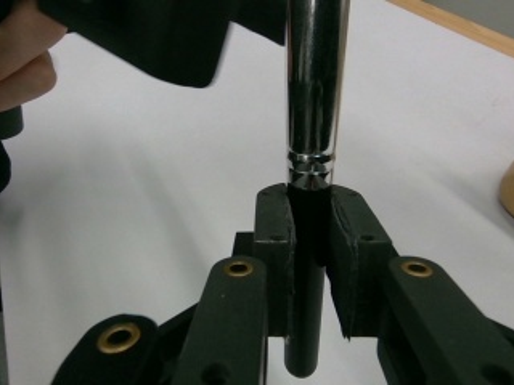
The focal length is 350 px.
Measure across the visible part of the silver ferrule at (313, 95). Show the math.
Actual span ≈ 1.1 cm
Endpoints: (288, 95), (339, 95)
Span in the image = 339 − 288 = 51 px
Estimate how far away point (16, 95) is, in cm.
16.7
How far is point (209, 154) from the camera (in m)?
0.272
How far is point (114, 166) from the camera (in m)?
0.263
